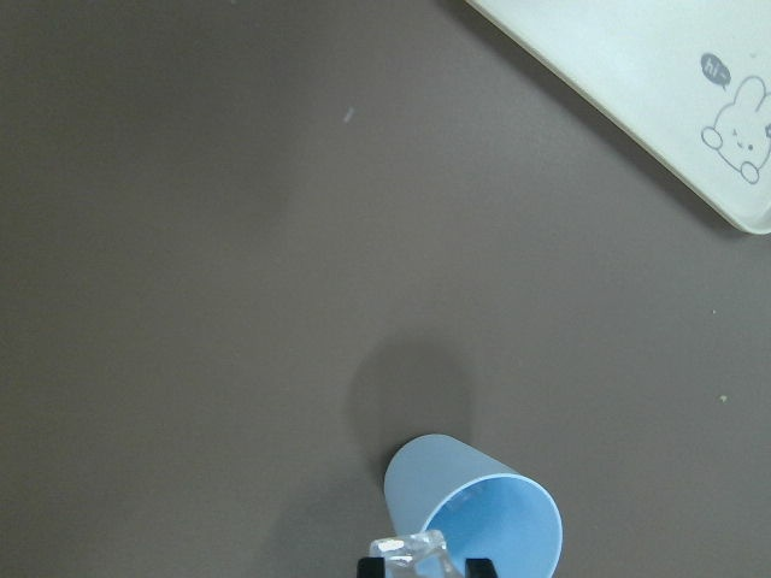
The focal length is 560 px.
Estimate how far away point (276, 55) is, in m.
0.291
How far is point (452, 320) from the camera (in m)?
0.334
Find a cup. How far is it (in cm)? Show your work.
Pixel: (494, 514)
Endpoints: (388, 466), (558, 557)
Apparent span = √((558 - 388)² + (557 - 466)²) = 193 px
Real span ≈ 10.0 cm
Depth = focal length · real span / apparent span = 560 · 10.0 / 193 = 29.0 cm
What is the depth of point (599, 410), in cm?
37.0
